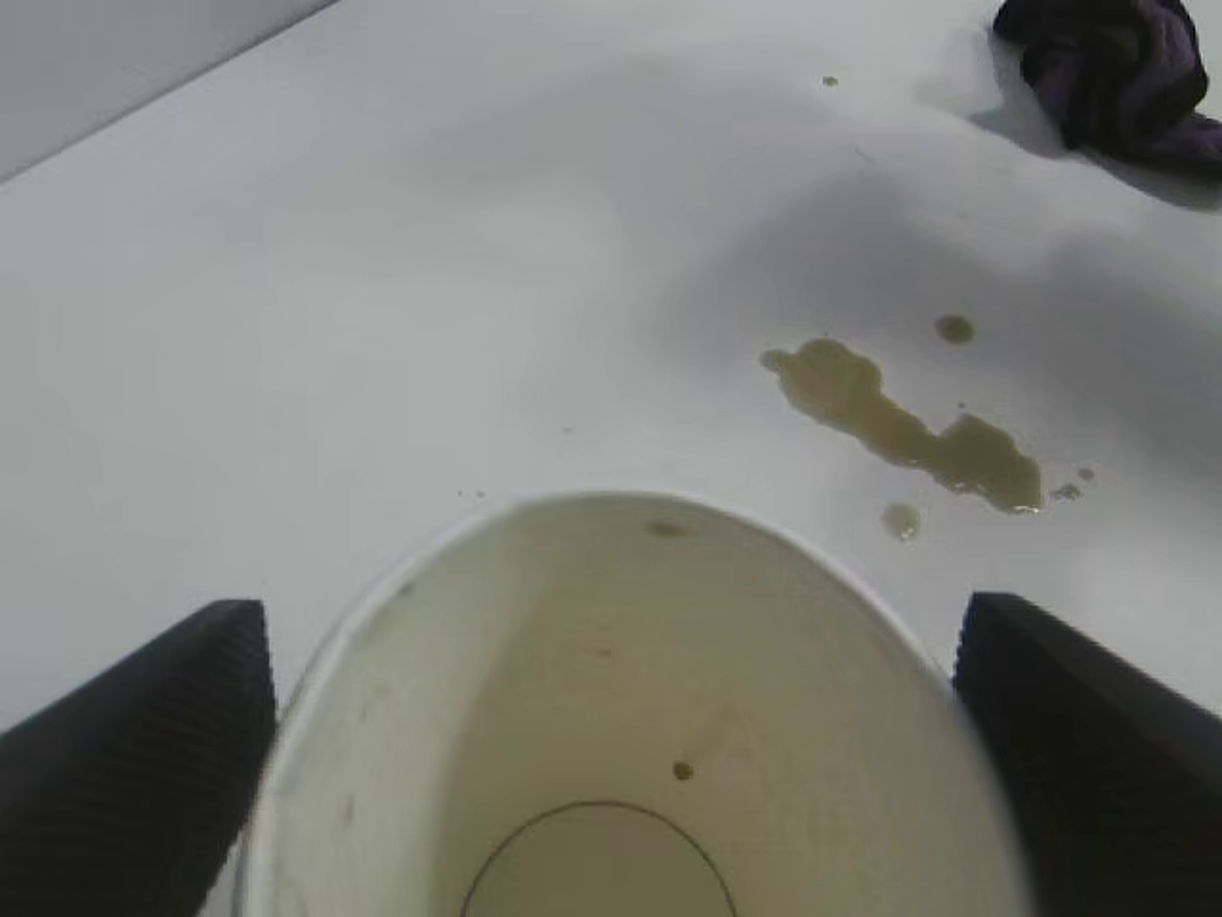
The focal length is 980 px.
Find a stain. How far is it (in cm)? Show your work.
Position in the image: (829, 381)
Endpoints: (769, 352), (1041, 498)
Size in pixels = sqrt((1041 - 769)^2 + (498 - 352)^2) = 309 px
Actual size ≈ 8.4 cm
Distance = focal length * actual size / size in pixels = 980 * 8.4 / 309 = 26.6 cm
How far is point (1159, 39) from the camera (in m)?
0.320
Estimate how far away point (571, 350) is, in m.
0.288
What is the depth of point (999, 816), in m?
0.111
